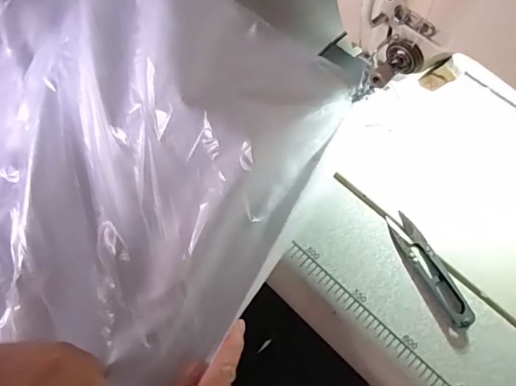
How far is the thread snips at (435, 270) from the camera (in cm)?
36.1
